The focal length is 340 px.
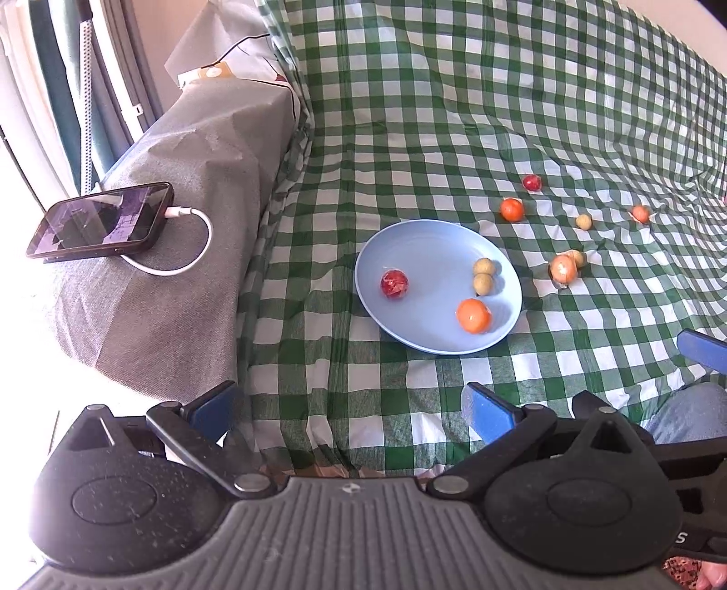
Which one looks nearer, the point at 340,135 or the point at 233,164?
the point at 233,164

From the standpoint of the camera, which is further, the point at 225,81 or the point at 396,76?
the point at 396,76

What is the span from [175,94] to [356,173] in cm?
70.1

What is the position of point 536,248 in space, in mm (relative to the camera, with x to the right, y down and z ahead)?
(271, -78, 445)

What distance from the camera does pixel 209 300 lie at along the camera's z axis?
260mm

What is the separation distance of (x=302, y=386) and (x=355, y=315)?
99 millimetres

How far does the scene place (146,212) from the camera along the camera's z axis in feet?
0.771

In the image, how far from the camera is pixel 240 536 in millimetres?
43

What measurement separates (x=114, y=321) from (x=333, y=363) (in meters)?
0.211

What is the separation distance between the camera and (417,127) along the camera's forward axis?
580 mm

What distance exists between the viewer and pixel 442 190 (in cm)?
51.6

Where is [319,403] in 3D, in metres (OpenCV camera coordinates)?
(-0.033, 0.096, 0.308)

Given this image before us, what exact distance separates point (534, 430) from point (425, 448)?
0.240 meters

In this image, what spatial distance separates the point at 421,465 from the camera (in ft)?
0.942

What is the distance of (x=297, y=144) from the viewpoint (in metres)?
0.537

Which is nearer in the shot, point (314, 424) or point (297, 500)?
point (297, 500)

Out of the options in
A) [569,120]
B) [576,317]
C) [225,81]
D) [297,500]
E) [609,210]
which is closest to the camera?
[297,500]

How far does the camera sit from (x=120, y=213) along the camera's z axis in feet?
0.762

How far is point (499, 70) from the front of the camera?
0.528m

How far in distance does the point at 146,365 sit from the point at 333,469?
189mm

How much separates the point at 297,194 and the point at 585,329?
17.71 inches

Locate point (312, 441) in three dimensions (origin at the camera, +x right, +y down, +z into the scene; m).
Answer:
(-0.038, 0.130, 0.294)

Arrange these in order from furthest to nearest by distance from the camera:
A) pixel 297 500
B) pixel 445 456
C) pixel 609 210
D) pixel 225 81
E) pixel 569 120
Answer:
1. pixel 569 120
2. pixel 609 210
3. pixel 225 81
4. pixel 445 456
5. pixel 297 500
